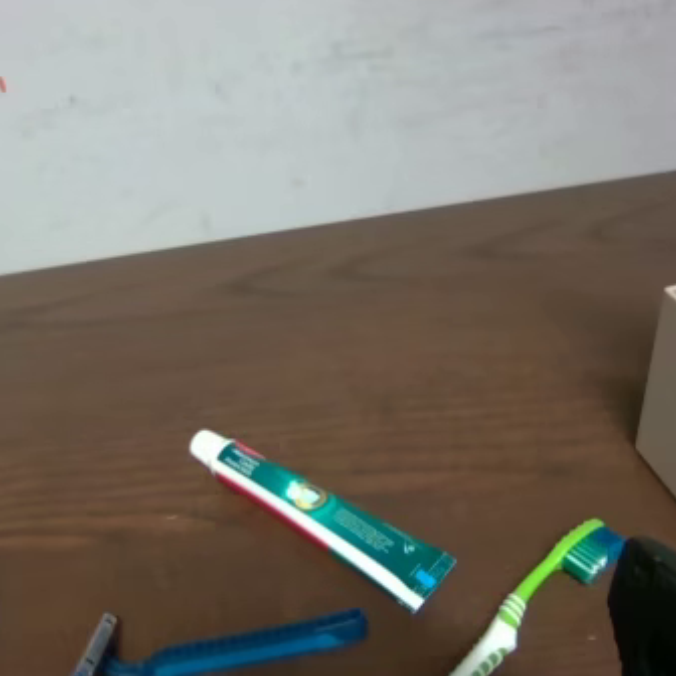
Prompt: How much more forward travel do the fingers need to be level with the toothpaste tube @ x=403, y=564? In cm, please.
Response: 13.6 cm forward.

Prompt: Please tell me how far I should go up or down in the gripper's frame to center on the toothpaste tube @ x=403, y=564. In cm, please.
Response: You'd move 13.2 cm down.

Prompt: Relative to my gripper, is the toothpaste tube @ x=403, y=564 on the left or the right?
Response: For the toothpaste tube @ x=403, y=564, it's right.

